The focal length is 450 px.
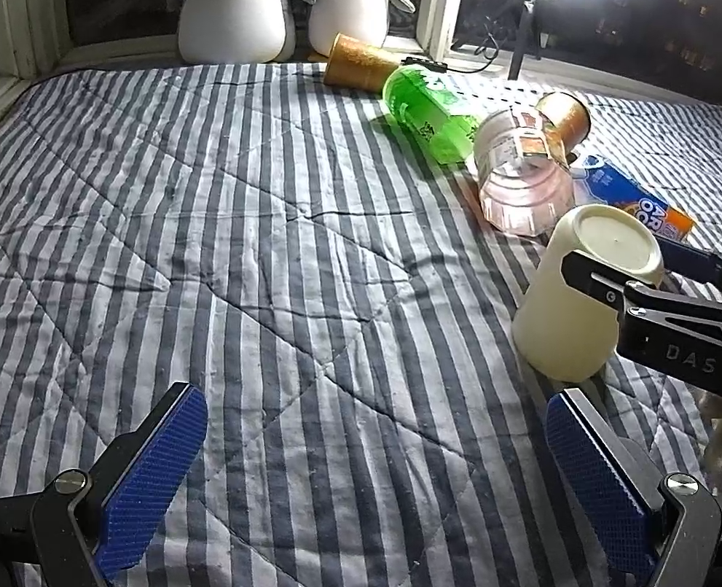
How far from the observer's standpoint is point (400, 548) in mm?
198

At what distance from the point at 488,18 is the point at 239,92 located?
0.430 metres

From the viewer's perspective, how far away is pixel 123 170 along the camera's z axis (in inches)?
14.88

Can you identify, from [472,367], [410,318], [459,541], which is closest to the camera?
[459,541]

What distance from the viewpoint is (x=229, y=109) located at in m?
0.472

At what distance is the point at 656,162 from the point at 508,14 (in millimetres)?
339

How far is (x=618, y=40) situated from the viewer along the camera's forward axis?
0.707 m

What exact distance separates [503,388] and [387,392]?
0.073 meters

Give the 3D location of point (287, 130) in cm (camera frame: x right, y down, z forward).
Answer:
(-7.9, -17.2, 44.9)

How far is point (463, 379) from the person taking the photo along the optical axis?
0.873 ft

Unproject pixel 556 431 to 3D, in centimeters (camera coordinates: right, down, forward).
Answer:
(5.0, 3.7, 10.6)

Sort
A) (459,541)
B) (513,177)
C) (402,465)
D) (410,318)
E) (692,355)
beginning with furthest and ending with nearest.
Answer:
1. (513,177)
2. (410,318)
3. (402,465)
4. (459,541)
5. (692,355)

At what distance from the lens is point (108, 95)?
477 mm

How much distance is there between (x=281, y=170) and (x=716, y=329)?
0.362 metres

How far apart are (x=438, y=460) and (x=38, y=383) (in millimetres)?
247

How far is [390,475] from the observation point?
223 millimetres

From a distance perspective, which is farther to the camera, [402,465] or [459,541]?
[402,465]

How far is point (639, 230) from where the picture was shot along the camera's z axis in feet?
0.750

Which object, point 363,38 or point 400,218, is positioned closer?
point 400,218

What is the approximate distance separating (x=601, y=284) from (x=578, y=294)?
0.037 metres

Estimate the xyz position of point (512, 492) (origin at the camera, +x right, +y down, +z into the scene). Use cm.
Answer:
(8.1, 11.0, 21.8)

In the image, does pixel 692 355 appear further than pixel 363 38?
No

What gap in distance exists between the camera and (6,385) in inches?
8.67
